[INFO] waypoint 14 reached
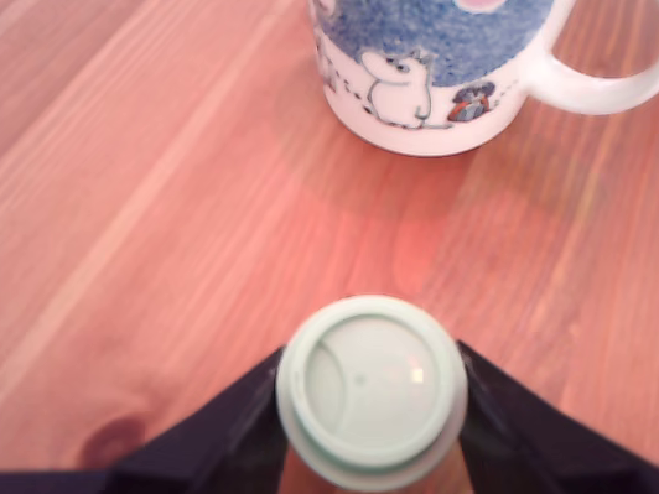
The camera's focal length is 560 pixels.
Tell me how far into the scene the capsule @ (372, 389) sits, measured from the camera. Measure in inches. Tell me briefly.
Roughly 3.9 in.
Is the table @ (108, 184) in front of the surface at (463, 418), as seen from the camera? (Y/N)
N
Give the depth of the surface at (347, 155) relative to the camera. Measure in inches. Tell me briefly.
7.1 in.
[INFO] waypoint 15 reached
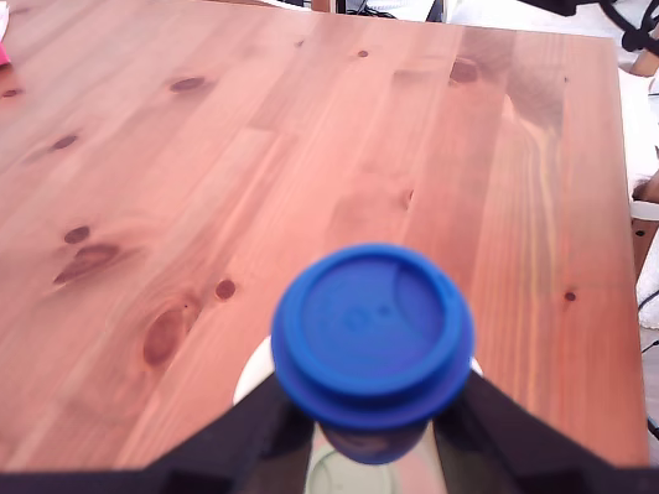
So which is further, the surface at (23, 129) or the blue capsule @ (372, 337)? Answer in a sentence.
The surface at (23, 129) is further.
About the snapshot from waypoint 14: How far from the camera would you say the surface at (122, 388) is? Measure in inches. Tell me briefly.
Depth: 5.8 in.
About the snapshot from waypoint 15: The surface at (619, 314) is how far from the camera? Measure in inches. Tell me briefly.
Looks like 11.4 in.
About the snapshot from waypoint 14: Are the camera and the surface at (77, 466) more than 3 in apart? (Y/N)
Y
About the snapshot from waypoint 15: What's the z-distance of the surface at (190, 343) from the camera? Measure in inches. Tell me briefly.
Roughly 11.6 in from the viewpoint.
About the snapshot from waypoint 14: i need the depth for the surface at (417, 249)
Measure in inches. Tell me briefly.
Roughly 6.4 in from the viewpoint.
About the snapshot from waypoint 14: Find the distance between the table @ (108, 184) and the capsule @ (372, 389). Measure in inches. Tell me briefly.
About 4.6 in apart.
